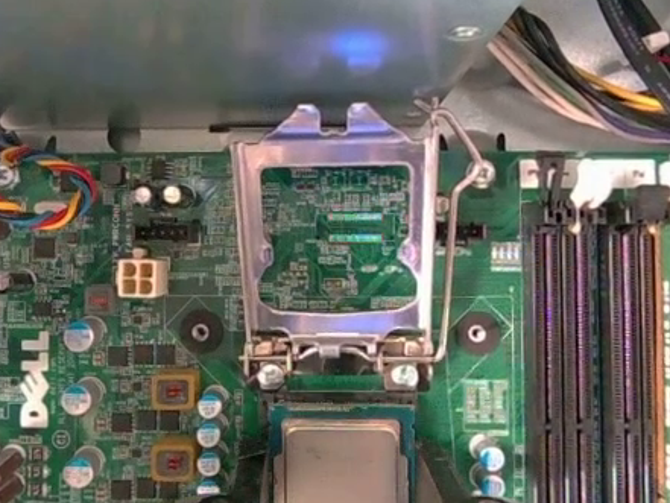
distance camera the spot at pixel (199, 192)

~16.5 centimetres

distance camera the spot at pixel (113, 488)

~16.3 centimetres

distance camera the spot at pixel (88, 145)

~17.3 centimetres

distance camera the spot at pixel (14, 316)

~16.4 centimetres

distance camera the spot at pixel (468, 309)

~16.6 centimetres

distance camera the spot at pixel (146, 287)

~15.6 centimetres

